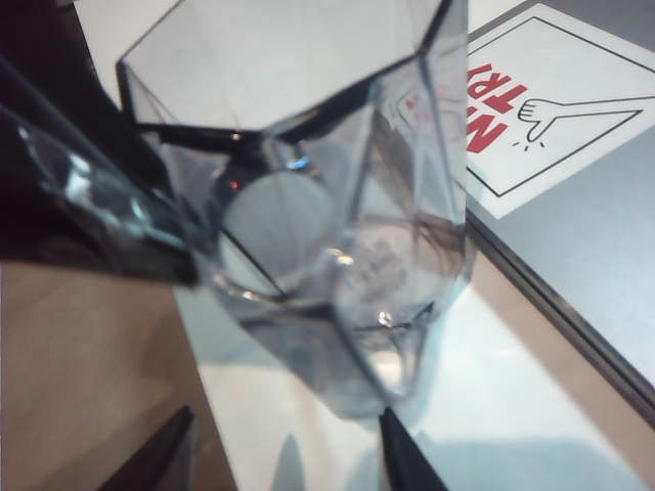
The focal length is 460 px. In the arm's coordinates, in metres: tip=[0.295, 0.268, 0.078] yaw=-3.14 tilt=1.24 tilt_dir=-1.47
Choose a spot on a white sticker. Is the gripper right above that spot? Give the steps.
White sticker: at (533, 113)
Where the gripper would land: (354, 487)
Error right in the picture: about 0.076 m
Error up in the picture: about 0.120 m
Picture right, in the arm's axes = (cos(yaw), sin(yaw)) = (cos(-3.14), sin(-3.14)) = (-1.000, -0.002)
Picture up, in the arm's axes = (-sin(yaw), cos(yaw)) = (0.002, -1.000)
Move = error right * picture right + error up * picture up = 0.076 * (-1.000, -0.002) + 0.120 * (0.002, -1.000) = (-0.076, -0.120) m
Goal = tip + move = (0.295, 0.268) + (-0.076, -0.120) = (0.219, 0.148) m
Length of the move = sqrt((-0.076)^2 + (-0.120)^2) = 0.142 m
Lined up (within 0.02 m)? 0.142 >= 0.02, so no
